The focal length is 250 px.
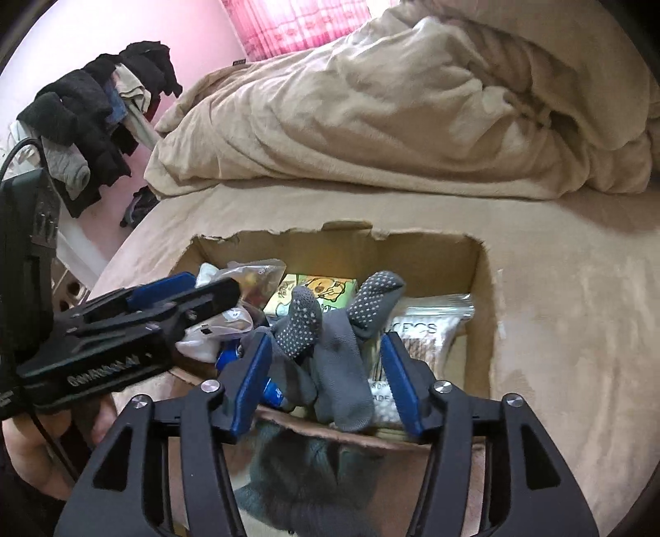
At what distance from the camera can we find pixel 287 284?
0.206 meters

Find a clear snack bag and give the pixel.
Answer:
(256, 277)

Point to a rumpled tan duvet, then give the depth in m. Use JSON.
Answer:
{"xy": [413, 103], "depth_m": 0.216}

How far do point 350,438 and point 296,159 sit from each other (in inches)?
13.31

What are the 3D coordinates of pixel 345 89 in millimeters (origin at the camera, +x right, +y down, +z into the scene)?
(24, -225, 258)

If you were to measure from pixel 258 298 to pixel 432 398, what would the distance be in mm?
150

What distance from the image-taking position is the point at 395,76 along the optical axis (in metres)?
0.209

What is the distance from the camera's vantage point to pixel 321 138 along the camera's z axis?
300mm

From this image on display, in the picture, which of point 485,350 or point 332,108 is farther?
point 332,108

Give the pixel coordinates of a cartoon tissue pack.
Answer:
(318, 289)

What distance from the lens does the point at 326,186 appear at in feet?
1.143

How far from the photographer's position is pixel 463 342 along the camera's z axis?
15.7 centimetres

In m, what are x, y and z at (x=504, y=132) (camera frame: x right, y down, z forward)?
(0.205, -0.159, 0.206)

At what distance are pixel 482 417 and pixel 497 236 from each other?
0.702 feet

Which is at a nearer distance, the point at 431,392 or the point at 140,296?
the point at 431,392

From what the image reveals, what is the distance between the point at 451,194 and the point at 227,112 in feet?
1.295

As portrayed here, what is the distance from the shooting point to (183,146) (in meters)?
0.449

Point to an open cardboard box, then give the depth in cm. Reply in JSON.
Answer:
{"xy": [483, 310], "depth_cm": 12.6}

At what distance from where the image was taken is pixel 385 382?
12.6 cm

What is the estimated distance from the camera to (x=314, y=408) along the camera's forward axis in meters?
0.137
